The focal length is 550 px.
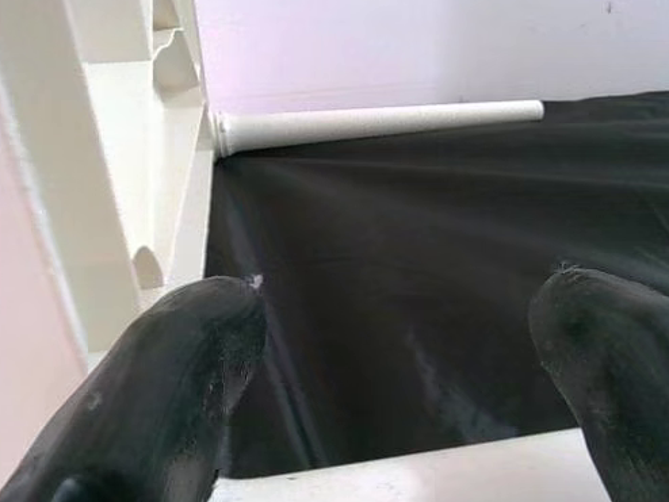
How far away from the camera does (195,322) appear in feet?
0.243

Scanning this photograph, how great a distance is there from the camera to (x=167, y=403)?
0.203 ft

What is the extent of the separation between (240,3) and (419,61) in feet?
0.771

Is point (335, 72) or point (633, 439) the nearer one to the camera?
point (633, 439)

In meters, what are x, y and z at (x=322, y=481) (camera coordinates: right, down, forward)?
(-0.004, 0.074, 0.174)

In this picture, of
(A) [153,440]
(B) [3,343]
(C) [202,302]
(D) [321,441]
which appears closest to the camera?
(A) [153,440]

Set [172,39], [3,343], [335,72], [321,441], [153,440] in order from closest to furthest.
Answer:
[153,440]
[3,343]
[321,441]
[172,39]
[335,72]

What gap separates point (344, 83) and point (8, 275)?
0.651 metres

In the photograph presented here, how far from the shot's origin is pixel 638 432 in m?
0.067

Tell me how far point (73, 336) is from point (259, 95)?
619 millimetres

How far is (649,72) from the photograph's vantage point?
31.51 inches

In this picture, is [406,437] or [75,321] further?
[406,437]

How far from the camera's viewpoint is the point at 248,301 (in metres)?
0.088

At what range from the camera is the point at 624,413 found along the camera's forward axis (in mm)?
69

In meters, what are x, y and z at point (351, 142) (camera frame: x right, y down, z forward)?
(0.018, -0.118, 0.607)

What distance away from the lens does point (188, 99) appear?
0.482 m

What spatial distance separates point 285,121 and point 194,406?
559 mm

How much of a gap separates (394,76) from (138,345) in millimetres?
709

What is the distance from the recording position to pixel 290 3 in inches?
26.35

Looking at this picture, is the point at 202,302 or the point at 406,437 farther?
the point at 406,437

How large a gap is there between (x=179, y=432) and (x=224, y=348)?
0.015 meters

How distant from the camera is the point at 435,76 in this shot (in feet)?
2.419

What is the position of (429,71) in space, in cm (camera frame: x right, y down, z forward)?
(12.6, -23.8, 73.4)
